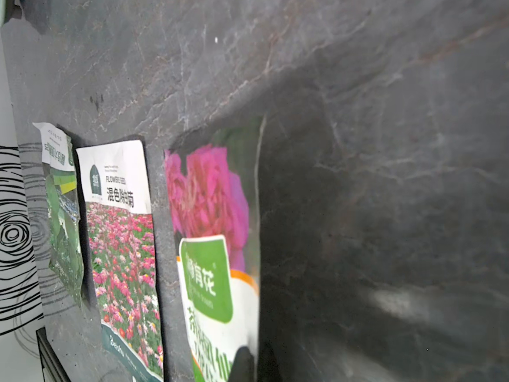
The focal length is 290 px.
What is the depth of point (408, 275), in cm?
8.4
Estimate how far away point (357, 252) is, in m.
0.093
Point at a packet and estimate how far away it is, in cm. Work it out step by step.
Location: (113, 169)
Edge pixels: (109, 144), (138, 381)
Apparent size = sqrt((138 - 109)**2 + (381 - 144)**2) = 239 px
True size ~ 17.1 cm
Distance from the camera = focal length * true size / apparent size = 290 * 17.1 / 239 = 20.7 cm
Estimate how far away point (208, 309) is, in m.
0.116
